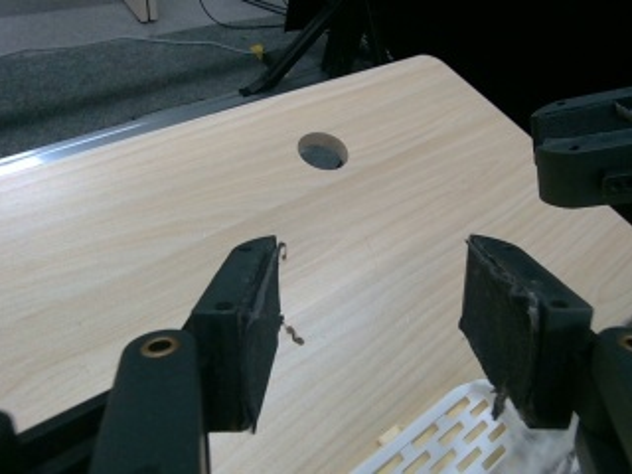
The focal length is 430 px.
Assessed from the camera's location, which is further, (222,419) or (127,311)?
(127,311)

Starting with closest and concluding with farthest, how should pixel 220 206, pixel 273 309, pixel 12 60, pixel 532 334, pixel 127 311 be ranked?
pixel 532 334
pixel 273 309
pixel 127 311
pixel 220 206
pixel 12 60

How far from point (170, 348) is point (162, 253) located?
25.9 cm

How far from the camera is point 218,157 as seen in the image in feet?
1.239

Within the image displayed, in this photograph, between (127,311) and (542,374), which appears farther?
(127,311)

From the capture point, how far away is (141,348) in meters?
0.071

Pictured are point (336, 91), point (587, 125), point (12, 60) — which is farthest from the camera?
point (12, 60)

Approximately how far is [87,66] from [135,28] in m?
0.241

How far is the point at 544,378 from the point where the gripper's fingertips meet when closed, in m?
0.052

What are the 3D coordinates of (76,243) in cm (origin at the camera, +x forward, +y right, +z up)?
(30.6, -16.6, -0.5)

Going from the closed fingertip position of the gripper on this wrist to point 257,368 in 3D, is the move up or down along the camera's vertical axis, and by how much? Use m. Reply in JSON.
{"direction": "down", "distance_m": 0.018}

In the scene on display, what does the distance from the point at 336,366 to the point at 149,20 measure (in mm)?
1541

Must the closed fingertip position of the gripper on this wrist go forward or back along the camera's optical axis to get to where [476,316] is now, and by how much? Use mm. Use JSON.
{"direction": "back", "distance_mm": 21}

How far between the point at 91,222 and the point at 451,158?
33.5 centimetres

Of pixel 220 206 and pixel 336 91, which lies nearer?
pixel 220 206

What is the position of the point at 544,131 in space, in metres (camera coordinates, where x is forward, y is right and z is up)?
(0.162, 0.089, 0.041)

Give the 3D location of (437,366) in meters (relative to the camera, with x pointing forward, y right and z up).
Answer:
(0.307, 0.089, -0.094)

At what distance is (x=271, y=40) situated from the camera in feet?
5.128

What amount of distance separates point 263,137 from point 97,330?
0.711 feet

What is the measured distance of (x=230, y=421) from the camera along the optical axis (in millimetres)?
77

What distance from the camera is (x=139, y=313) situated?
28.8 centimetres

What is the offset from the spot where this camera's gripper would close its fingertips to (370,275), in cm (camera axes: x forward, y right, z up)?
(22.7, 2.8, -2.3)

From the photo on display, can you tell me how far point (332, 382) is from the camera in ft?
0.941

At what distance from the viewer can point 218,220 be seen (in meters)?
0.341

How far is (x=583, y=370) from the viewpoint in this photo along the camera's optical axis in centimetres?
6.6

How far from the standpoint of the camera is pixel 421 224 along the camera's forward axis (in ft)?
1.251

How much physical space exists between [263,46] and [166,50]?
0.330 meters
